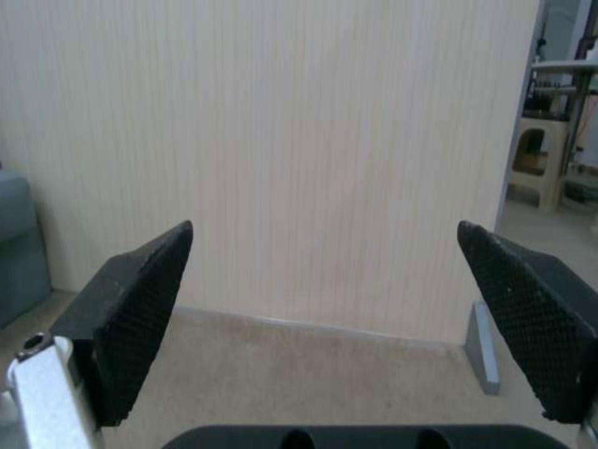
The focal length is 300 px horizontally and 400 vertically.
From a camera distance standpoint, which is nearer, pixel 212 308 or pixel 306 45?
pixel 306 45

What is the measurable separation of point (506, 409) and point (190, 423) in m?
0.732

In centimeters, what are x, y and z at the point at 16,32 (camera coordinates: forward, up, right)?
(73.7, 35.8, -70.2)

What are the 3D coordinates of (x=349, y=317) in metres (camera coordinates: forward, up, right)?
(0.873, -0.200, 0.143)

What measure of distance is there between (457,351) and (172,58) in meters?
0.968

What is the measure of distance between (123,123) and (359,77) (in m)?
0.604

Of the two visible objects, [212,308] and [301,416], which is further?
[212,308]

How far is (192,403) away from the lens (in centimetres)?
66.2

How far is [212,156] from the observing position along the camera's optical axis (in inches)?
30.59

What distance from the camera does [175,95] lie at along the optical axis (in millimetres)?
740

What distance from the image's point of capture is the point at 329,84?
27.22 inches

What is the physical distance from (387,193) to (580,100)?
106.77 inches

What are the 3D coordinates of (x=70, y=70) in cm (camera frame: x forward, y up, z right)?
(75.0, 29.3, -58.0)

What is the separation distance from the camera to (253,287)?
882mm

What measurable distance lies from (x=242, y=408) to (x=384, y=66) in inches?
25.46

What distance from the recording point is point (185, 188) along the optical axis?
81.2cm

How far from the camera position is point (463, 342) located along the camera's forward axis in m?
0.862

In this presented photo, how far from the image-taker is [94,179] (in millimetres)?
835

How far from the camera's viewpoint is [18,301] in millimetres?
850

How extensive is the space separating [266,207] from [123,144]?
402 mm

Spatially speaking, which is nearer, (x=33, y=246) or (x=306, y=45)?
(x=306, y=45)
